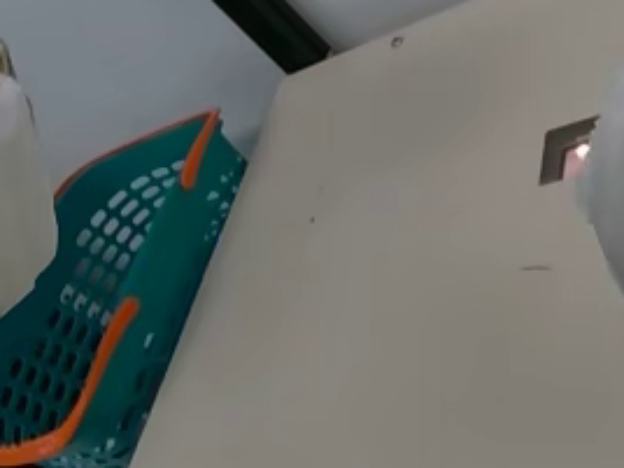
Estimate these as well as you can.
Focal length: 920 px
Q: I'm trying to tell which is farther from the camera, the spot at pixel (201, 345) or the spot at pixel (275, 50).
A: spot at pixel (275, 50)
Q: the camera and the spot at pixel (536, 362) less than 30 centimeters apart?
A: No.
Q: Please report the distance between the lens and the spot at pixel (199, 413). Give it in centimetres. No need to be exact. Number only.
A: 76
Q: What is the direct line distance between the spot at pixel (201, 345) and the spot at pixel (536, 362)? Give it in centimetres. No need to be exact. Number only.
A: 35
